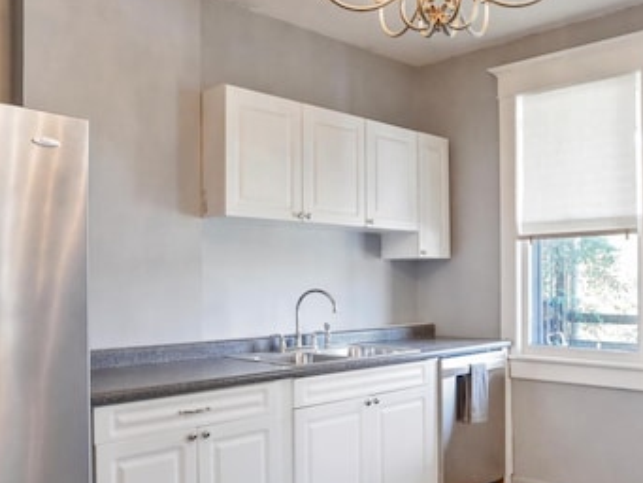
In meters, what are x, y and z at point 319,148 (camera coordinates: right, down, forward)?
(0.00, -0.49, 3.51)

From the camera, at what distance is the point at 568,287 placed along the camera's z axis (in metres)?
3.68

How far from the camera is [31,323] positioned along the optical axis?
78.3 inches

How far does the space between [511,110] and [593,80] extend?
54cm

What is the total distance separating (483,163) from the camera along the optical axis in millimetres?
4131

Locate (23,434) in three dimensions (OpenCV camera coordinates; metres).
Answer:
(-0.87, 0.57, 1.95)

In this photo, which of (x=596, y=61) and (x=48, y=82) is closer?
(x=48, y=82)

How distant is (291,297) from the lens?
3739 millimetres

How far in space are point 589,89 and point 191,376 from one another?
105 inches

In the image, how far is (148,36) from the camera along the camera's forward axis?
123 inches

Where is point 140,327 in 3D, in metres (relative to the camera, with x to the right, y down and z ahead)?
(-0.81, 0.39, 2.98)

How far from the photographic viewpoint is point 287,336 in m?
3.66

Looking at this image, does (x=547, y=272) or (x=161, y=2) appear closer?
(x=161, y=2)

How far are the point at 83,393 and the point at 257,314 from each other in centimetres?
154

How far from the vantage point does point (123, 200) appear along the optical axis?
9.75ft

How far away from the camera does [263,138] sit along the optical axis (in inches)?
129

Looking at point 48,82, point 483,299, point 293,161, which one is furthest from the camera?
point 483,299

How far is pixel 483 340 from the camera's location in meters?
3.98

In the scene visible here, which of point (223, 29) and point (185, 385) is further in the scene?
point (223, 29)

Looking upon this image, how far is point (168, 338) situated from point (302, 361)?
65 cm

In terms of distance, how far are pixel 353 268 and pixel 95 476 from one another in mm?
2201

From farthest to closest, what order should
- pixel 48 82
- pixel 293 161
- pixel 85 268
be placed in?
pixel 293 161, pixel 48 82, pixel 85 268

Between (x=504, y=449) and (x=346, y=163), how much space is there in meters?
1.99
